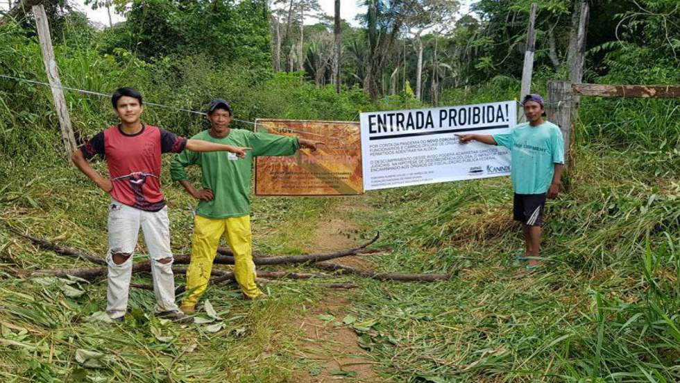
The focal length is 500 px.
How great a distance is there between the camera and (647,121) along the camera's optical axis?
18.4ft

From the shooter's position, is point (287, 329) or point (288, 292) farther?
point (288, 292)

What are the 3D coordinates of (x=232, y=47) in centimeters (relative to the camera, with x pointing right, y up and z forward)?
(-297, 398, 1393)

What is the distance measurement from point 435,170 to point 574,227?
136cm

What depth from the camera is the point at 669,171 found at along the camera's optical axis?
190 inches

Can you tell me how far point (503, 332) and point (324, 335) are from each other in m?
1.20

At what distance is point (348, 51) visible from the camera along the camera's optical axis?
128 ft

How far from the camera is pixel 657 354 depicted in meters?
2.53

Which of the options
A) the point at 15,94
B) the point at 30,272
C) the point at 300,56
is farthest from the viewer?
the point at 300,56

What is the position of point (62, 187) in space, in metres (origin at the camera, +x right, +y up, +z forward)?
(-2.86, 0.04, 5.16)

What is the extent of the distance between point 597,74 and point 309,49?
31.9 meters

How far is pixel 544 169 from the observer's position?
4.34 metres

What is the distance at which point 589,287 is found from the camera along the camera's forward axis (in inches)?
138

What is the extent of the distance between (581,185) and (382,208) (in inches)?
151

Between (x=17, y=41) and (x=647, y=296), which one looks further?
(x=17, y=41)

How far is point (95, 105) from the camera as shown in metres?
6.38

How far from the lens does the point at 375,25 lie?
19797 mm

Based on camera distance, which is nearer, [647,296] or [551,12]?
[647,296]

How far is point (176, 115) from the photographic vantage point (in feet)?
28.0

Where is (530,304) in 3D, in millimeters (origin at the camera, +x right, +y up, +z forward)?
(1375, -812, 3629)

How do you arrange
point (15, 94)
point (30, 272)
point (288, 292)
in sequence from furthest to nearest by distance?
point (15, 94)
point (288, 292)
point (30, 272)

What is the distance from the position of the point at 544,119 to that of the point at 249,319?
313cm

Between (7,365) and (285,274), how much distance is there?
2.41m
